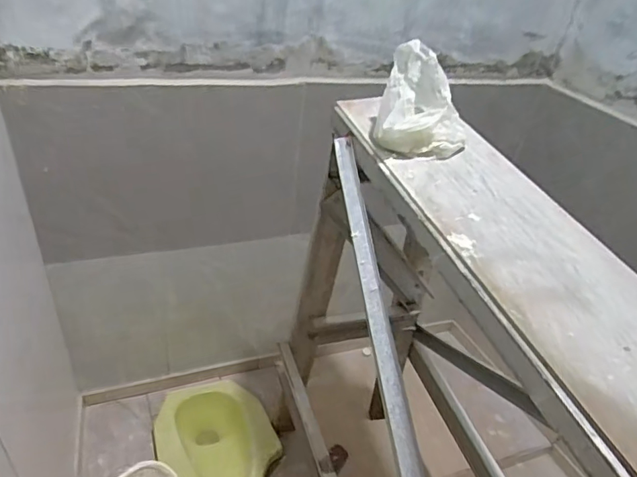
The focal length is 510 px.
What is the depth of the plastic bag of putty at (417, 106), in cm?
80.3
